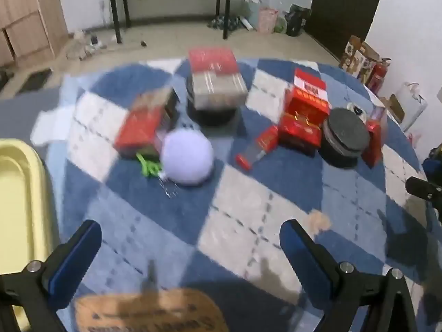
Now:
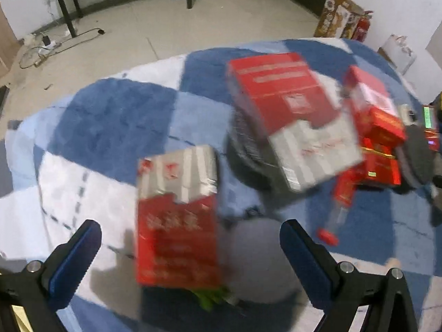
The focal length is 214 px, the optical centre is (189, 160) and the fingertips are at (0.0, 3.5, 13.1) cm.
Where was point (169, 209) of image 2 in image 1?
[143, 112]
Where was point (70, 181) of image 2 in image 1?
[96, 105]
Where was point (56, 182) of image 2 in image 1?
[87, 105]
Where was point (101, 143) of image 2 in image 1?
[120, 91]
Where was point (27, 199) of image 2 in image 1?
[64, 112]
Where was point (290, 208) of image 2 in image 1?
[221, 139]
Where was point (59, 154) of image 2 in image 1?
[94, 93]
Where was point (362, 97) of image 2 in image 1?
[293, 84]
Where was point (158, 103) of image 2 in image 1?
[160, 78]
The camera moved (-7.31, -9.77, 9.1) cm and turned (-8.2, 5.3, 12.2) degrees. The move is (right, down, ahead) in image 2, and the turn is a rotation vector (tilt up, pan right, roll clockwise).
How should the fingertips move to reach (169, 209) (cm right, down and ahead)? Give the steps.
In image 1: (143, 112)
Lens distortion: small
With the camera's turn undone = (143, 112) rotated by (8.2, -5.3, -12.2) degrees = (106, 91)
Disparity in y = 91 - 209 = -118 px
Pixels from centre = 91 - 160 = -69 px
Depth = (focal length * move down - pixels from centre * move ahead) / disparity = (214 * (-9.77) - (-69) * 9.1) / (-118) = (-2090.78 - (-627.9)) / (-118) = -1462.88 / (-118) = 12.4 cm
Right of the camera = (x - centre x) * depth / focal length = (169 - 189) * 12.4 / 214 = -1.2 cm
Down from the camera = (y - centre y) * depth / focal length = (209 - 160) * 12.4 / 214 = 2.8 cm
Offset = (right, down, depth) - fingertips = (-1.2, 2.8, 12.4) - (0.0, 3.5, 13.1) = (-1.2, -0.7, -0.7) cm
Between the fingers? yes
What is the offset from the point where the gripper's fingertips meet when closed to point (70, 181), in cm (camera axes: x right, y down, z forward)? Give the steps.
In image 1: (96, 105)
Lens distortion: too large to triangulate
Estimated depth ~ 15.3 cm
Right of the camera ~ -9.6 cm
Down from the camera ~ 1.7 cm
Offset = (right, down, depth) - fingertips = (-9.6, 1.7, 15.3) - (0.0, 3.5, 13.1) = (-9.6, -1.8, 2.2) cm
Between the fingers? no
